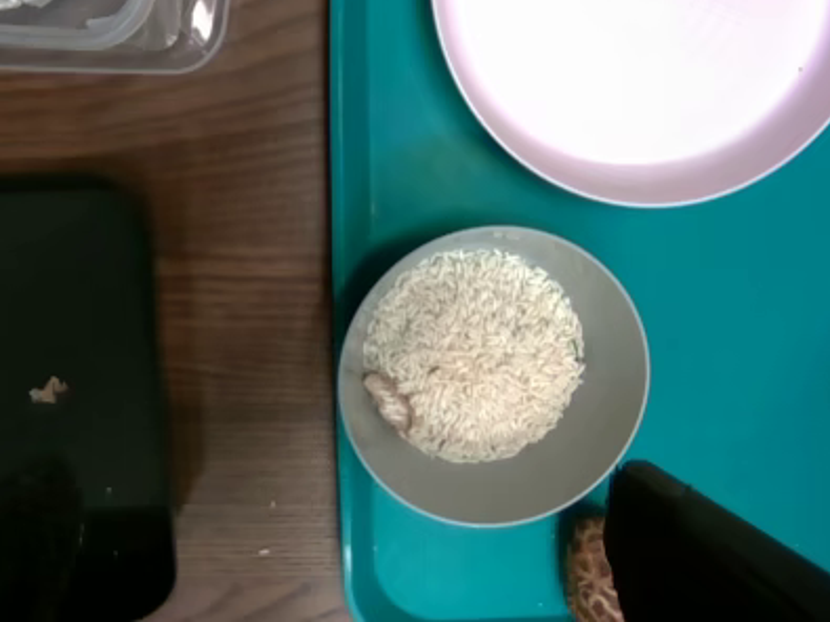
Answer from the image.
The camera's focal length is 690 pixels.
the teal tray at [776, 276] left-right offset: 20 cm to the right
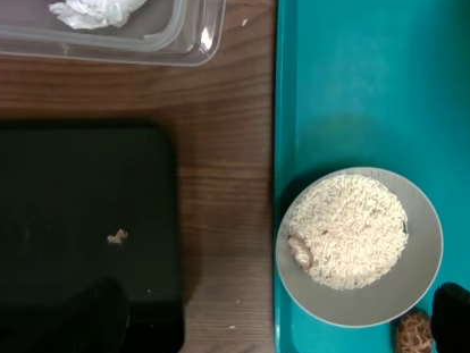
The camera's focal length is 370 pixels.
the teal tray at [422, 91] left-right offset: 11 cm to the right
